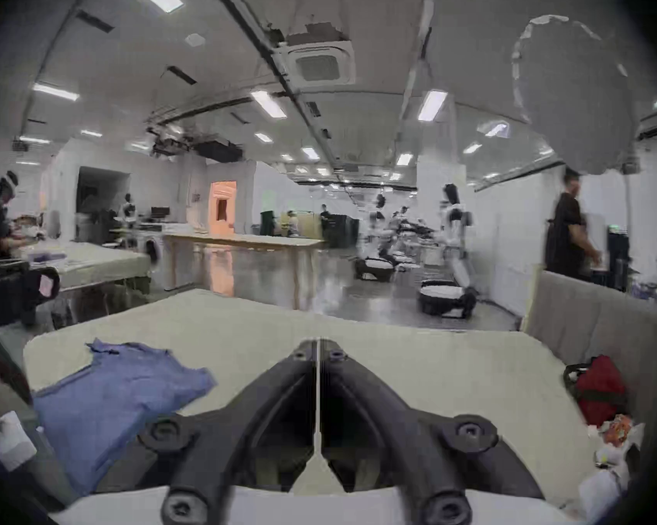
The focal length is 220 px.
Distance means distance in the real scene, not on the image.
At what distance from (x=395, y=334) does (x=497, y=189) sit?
3.054 metres

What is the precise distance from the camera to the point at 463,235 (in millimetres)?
2154

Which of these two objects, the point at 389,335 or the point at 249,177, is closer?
the point at 389,335

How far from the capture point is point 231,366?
603 millimetres

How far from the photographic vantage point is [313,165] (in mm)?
7909

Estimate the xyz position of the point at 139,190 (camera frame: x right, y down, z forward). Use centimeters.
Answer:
(-596.0, -220.0, 492.4)

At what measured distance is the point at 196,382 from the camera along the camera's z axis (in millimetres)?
487

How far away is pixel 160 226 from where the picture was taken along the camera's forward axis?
2113mm

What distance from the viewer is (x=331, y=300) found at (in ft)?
9.101

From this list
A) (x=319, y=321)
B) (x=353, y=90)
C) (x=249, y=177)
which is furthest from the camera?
(x=249, y=177)

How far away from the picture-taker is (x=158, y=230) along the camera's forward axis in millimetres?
2116

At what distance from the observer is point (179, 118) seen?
392.6 centimetres

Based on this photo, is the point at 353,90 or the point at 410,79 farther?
the point at 353,90

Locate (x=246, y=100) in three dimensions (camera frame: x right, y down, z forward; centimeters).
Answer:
(-178.8, -355.3, 372.0)

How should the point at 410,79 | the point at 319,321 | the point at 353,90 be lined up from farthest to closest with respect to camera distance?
the point at 353,90 > the point at 410,79 > the point at 319,321

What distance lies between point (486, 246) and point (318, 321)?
3193mm

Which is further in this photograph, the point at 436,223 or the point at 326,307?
the point at 436,223

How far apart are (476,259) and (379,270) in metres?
1.719

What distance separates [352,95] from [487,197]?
485.9cm

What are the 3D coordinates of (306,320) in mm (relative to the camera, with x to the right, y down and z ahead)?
(-104, 282, 1044)

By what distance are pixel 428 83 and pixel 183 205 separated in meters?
8.518

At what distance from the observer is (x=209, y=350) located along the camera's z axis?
0.666 m

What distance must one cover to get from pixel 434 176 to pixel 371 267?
3.459 meters
